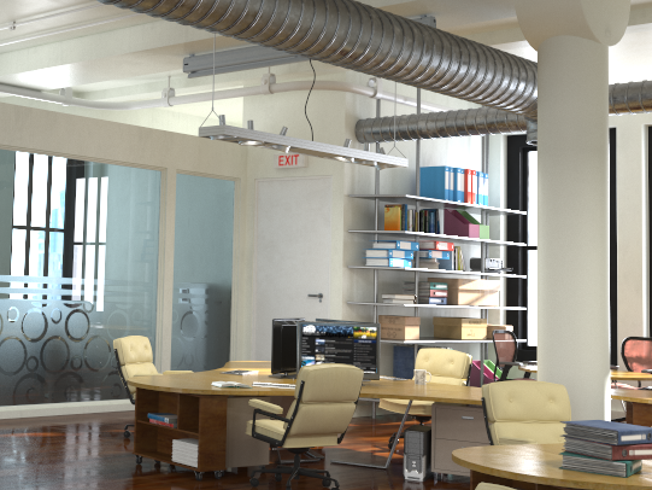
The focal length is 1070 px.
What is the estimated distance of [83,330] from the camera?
1254 cm

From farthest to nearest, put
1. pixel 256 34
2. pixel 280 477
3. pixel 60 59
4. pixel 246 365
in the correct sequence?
pixel 60 59
pixel 246 365
pixel 280 477
pixel 256 34

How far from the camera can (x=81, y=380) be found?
41.1ft

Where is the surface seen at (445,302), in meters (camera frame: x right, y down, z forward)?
(1.46, 0.73, 14.93)

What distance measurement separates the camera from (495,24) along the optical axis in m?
12.1

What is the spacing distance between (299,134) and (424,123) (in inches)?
65.6

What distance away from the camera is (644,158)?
52.6 feet

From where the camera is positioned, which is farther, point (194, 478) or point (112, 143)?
point (112, 143)

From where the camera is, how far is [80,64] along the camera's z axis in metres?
12.5

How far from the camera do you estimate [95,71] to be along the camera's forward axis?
42.4ft

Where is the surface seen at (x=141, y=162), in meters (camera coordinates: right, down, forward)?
(-2.22, -1.01, 13.25)

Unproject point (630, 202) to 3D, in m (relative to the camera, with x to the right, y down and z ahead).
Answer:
(3.90, -0.61, 16.02)

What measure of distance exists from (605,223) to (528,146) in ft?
25.3

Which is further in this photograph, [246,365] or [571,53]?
[246,365]

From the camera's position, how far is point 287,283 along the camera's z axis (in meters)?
14.5

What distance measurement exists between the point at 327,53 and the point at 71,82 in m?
6.29

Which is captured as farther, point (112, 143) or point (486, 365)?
point (486, 365)

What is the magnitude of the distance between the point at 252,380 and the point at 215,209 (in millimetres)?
4973

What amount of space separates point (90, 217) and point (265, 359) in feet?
11.0

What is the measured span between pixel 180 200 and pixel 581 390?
6.17m

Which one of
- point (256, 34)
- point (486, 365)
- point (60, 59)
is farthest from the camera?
point (486, 365)

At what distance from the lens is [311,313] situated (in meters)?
14.3

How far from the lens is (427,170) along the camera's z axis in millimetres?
15218
